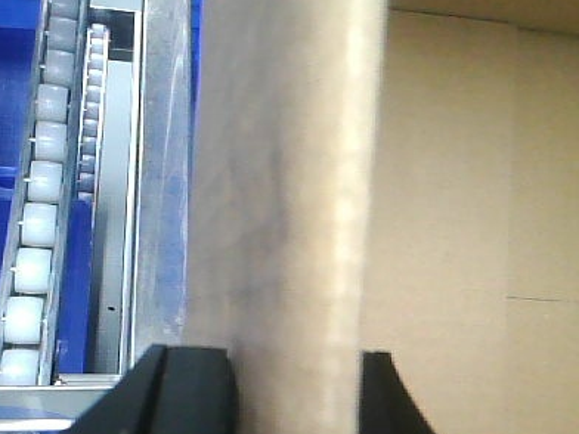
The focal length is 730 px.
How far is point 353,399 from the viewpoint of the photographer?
3.04 inches

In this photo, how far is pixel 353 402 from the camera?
3.04 inches

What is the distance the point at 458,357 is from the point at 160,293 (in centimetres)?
19.6

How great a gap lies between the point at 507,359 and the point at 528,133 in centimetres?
10.7

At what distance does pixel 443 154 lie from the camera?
342 mm

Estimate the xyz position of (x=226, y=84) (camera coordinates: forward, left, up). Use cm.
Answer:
(13.7, 1.2, 2.5)

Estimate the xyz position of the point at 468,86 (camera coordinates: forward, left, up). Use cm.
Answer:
(34.8, -8.4, 6.1)

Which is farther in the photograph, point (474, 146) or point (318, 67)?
point (474, 146)

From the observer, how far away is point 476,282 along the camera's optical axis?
0.337 m

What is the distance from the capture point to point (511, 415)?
331 millimetres

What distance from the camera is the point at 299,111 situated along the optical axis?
0.282ft

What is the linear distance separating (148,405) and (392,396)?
3.3 centimetres

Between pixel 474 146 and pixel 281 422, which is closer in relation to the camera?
pixel 281 422

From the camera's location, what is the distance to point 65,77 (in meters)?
0.600

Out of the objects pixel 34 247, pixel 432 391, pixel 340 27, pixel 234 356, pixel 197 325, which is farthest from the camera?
pixel 34 247

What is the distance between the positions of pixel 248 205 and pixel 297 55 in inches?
1.03

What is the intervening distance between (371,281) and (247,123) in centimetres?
21.9

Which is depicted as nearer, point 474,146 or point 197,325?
point 197,325

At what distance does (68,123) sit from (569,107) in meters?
0.375

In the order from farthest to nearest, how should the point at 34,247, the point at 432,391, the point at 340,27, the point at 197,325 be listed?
1. the point at 34,247
2. the point at 432,391
3. the point at 197,325
4. the point at 340,27

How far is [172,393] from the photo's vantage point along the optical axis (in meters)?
0.099

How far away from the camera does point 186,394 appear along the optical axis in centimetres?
9.8

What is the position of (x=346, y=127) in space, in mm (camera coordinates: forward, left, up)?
(79, -6, 10)
